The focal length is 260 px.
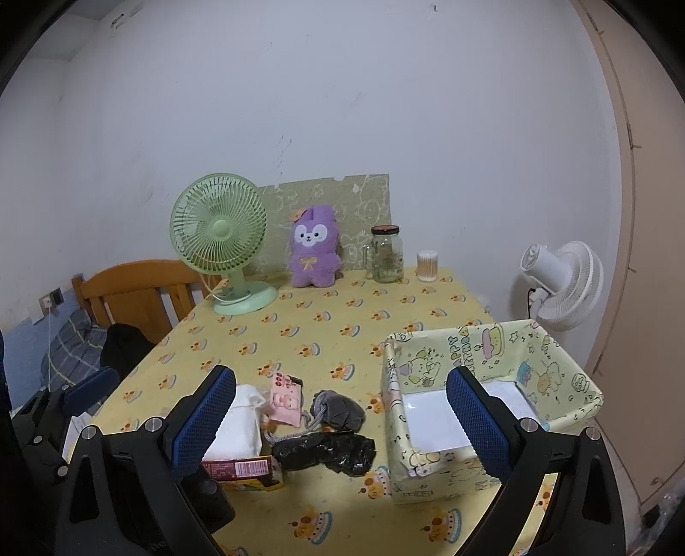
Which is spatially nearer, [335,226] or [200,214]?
[200,214]

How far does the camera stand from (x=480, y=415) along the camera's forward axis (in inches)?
3.02

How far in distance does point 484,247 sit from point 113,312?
5.026ft

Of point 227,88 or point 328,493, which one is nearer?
point 328,493

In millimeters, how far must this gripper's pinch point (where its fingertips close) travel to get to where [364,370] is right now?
262

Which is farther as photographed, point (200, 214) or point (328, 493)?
point (200, 214)

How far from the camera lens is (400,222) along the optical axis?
730 millimetres

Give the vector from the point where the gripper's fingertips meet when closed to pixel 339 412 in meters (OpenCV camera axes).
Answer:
(-0.002, 0.086, 0.127)

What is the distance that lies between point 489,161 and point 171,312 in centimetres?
123.3

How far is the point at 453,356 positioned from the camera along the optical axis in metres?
0.282

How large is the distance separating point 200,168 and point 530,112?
108.7cm

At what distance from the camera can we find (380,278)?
683mm

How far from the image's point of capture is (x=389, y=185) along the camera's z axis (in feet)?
2.263

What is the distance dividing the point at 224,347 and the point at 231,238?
219 mm

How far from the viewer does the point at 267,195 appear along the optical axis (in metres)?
0.714

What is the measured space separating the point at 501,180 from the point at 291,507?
90.3 cm

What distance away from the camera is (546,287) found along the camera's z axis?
0.604 m

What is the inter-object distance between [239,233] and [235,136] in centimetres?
38.2

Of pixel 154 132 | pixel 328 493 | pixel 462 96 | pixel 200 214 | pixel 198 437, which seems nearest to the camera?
pixel 198 437

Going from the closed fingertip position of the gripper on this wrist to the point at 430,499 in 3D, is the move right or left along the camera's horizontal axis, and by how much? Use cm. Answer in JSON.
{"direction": "right", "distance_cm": 7.9}

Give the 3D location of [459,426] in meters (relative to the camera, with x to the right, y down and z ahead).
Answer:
(0.133, 0.148, 0.248)

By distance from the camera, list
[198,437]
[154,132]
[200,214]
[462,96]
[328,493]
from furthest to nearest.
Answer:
[154,132]
[462,96]
[200,214]
[328,493]
[198,437]

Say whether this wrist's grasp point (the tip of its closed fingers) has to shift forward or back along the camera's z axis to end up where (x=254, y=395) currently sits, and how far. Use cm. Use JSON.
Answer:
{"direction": "forward", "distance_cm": 12.6}

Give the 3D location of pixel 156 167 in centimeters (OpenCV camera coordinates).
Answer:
(-63.1, -43.9, 66.5)

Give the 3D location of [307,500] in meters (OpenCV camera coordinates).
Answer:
(-0.032, 0.198, 0.197)

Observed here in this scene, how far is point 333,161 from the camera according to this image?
0.670 m

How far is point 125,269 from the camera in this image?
0.786m
